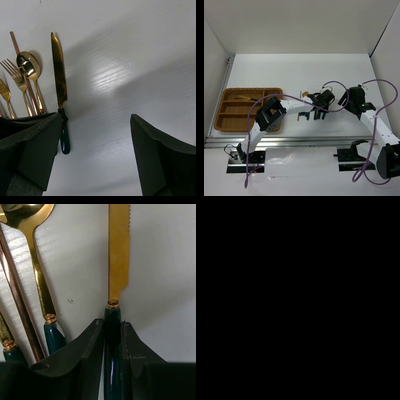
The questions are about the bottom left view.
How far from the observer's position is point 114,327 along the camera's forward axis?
0.15 m

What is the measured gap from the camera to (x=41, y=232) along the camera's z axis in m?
0.13

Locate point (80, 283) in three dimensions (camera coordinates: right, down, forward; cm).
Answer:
(-1.1, -1.1, 14.4)

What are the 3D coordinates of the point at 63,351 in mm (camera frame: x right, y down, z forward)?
(-14, 20, 94)

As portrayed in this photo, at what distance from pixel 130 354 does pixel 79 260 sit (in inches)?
2.88

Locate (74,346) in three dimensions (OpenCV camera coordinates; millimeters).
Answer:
(-10, 19, 99)

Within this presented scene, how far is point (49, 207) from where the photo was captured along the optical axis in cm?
12.6

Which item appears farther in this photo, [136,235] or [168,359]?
[168,359]

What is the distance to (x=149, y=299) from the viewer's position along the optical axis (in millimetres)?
153

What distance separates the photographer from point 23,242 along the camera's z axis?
0.434 feet

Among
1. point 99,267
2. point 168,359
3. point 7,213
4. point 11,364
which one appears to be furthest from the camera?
point 168,359

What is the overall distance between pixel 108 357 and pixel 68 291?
51mm

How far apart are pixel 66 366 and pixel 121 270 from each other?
8.2 centimetres

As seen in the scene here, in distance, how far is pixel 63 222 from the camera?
133 mm

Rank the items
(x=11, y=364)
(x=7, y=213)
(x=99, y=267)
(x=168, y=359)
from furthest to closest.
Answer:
(x=168, y=359)
(x=99, y=267)
(x=7, y=213)
(x=11, y=364)

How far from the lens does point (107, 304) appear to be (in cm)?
15.0

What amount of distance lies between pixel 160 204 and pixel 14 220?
0.09m

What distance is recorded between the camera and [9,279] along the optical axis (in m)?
0.14

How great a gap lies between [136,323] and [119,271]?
4.0 centimetres

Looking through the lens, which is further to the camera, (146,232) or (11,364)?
(146,232)

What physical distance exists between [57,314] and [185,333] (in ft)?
0.31

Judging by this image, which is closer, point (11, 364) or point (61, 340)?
point (11, 364)

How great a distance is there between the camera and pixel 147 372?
0.03 metres
